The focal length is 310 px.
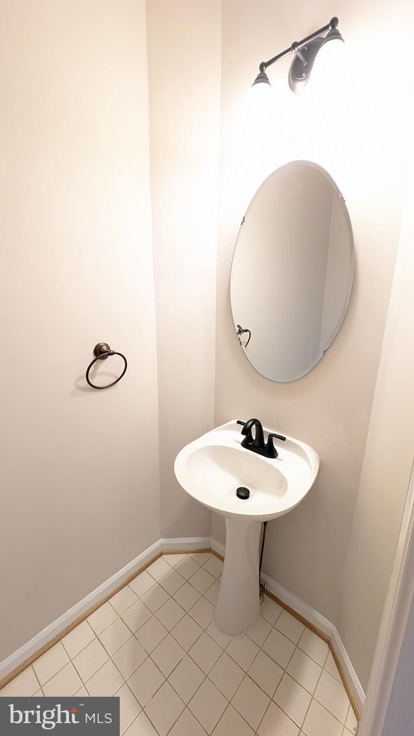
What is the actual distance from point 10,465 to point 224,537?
1147 millimetres

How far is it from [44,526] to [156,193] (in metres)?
1.38

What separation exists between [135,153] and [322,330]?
969 mm

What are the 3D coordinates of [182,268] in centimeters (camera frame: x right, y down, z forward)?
(-11, -43, 135)

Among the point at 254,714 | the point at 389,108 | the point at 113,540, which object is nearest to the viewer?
the point at 389,108

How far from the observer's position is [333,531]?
1.22 m

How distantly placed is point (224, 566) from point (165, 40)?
2054 mm

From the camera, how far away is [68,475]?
4.04ft

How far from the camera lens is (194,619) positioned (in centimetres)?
139

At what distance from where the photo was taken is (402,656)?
0.57m

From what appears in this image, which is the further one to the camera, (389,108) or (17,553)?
(17,553)

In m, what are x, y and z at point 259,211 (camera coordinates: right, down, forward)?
(0.20, -0.60, 1.20)

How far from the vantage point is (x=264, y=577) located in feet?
5.02

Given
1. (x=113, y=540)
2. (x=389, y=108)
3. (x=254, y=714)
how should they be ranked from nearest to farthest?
(x=389, y=108) < (x=254, y=714) < (x=113, y=540)

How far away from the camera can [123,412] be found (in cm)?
138

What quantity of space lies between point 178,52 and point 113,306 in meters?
0.97

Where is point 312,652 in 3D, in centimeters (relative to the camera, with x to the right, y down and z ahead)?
(43, 117, 128)

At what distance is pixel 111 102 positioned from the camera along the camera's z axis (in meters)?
1.08

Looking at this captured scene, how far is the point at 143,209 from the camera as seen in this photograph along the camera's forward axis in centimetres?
125

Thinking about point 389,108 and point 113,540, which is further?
point 113,540

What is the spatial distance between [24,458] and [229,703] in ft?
3.73

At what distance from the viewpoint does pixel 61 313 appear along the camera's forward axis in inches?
43.3
